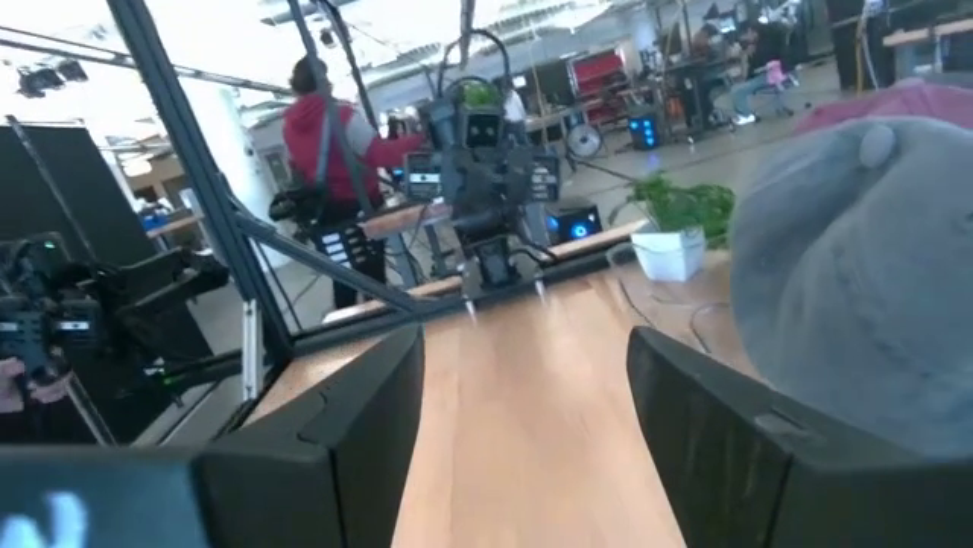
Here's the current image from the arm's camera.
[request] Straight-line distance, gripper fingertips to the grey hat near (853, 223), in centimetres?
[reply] 14.8 cm.
